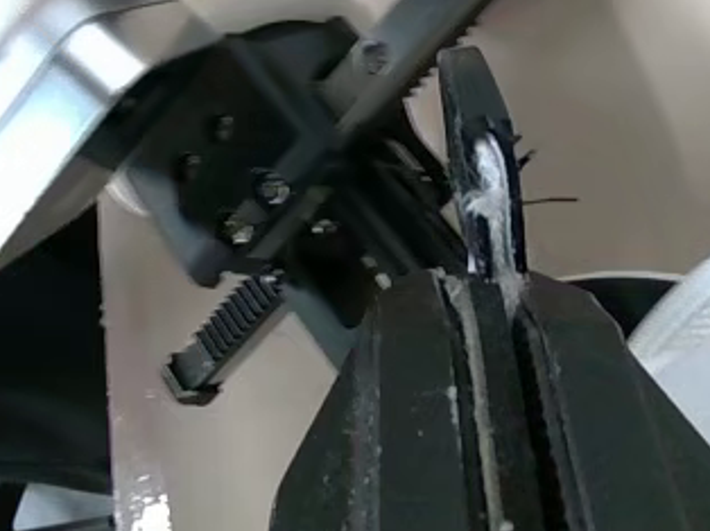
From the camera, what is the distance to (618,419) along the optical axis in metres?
0.067

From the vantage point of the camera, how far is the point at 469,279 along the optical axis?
0.088 m

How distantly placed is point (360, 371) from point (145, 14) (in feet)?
0.240

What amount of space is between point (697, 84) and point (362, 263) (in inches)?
2.98

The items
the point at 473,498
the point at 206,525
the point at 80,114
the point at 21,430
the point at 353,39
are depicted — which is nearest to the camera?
the point at 473,498

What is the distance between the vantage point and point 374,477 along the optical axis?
63mm

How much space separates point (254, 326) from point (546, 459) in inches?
5.01

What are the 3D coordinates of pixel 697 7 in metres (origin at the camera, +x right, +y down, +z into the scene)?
(0.070, -0.052, 0.174)

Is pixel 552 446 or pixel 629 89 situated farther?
pixel 629 89

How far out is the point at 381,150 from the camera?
0.162 metres

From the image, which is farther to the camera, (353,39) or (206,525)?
(206,525)

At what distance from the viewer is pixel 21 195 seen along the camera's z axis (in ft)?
0.389

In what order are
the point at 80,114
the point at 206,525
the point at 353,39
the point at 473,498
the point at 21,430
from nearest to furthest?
the point at 473,498 → the point at 80,114 → the point at 353,39 → the point at 206,525 → the point at 21,430

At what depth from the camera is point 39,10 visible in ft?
0.367

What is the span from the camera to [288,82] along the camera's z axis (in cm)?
14.9

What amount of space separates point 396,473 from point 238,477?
0.623ft

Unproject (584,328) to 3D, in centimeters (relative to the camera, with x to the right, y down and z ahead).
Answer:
(2.0, 0.6, 7.6)

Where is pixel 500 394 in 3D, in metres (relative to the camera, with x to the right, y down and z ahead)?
(0.012, 0.010, 0.072)

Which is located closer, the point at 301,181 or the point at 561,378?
the point at 561,378

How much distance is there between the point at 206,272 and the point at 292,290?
1.6 cm

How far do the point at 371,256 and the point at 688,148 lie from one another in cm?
6.6

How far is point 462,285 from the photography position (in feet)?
0.285

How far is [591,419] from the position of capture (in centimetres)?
6.7
